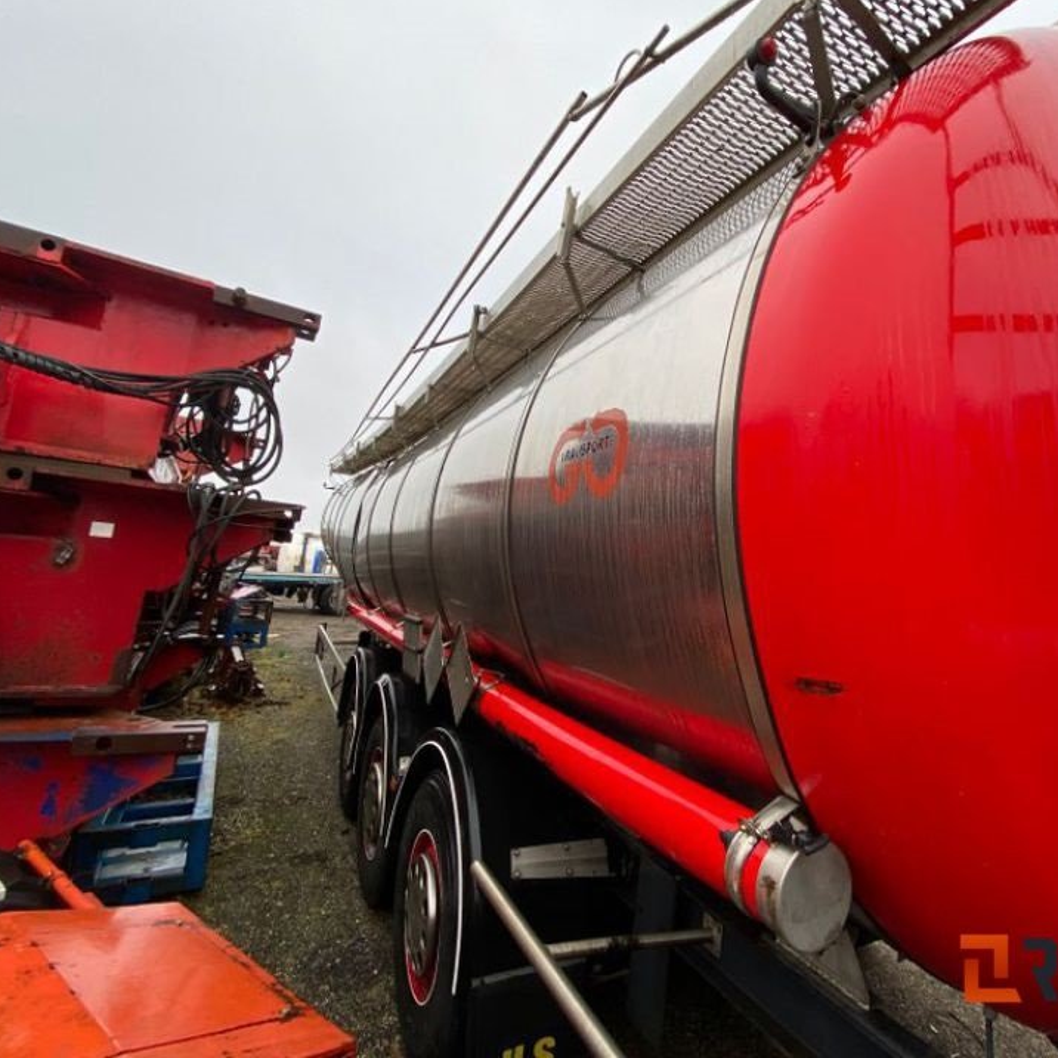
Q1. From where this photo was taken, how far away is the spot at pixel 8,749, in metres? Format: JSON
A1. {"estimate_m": 2.690}

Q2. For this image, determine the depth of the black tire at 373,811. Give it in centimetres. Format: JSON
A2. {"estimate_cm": 362.4}

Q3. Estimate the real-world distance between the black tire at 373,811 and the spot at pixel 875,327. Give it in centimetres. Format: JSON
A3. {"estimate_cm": 341.5}

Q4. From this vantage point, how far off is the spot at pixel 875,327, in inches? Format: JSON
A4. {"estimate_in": 43.4}

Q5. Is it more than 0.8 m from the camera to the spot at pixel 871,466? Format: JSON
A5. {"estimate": true}

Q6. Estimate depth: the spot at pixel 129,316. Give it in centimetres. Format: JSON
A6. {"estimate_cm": 317.4}

